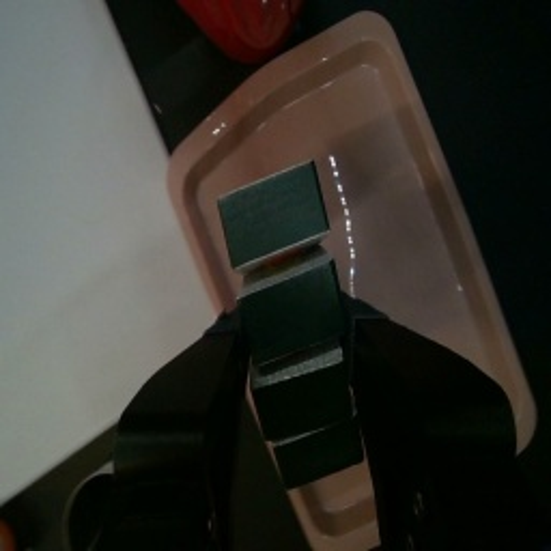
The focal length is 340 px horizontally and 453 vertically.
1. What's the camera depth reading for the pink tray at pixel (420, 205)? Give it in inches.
8.1
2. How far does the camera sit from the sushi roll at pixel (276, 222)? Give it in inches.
4.2
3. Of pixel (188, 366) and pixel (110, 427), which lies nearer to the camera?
pixel (188, 366)
